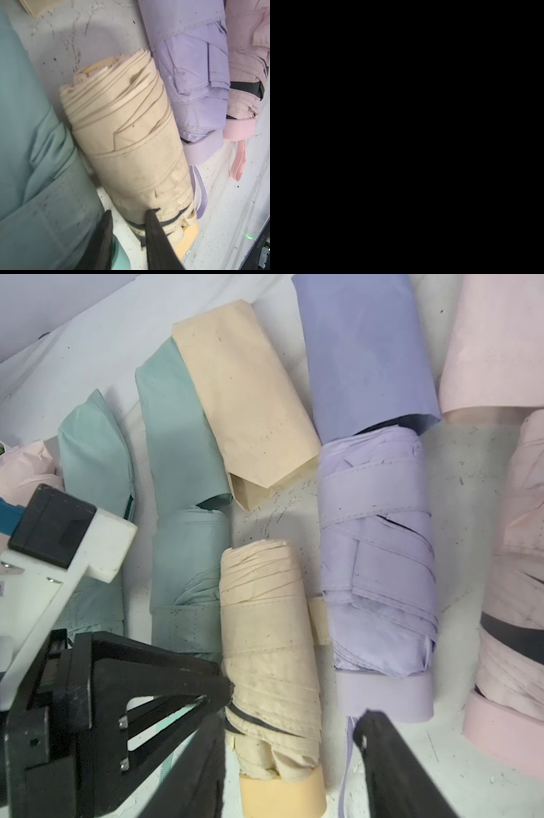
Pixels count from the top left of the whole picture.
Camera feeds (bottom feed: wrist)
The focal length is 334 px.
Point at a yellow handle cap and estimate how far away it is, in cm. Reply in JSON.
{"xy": [282, 796], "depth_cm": 19.1}
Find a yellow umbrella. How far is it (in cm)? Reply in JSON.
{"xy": [270, 642], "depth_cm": 20.2}
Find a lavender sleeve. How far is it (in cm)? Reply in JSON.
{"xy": [361, 349], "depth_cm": 22.3}
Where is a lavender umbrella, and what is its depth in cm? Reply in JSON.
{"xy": [377, 560], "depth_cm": 18.7}
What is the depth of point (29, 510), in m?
0.15
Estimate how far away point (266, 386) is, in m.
0.26
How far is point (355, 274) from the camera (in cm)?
24.5
